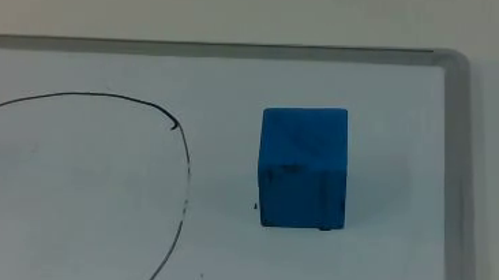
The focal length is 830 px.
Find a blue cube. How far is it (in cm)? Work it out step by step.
Position in the image: (303, 149)
Opposite edges: (302, 108), (302, 227)
Size in the image = 227 - 108 = 119 px
True size ≈ 6.7 cm
Depth = focal length · true size / size in the image = 830 · 6.7 / 119 = 46.7 cm
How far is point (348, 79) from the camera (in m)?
0.555
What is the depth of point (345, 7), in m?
0.615
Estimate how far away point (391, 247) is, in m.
0.461
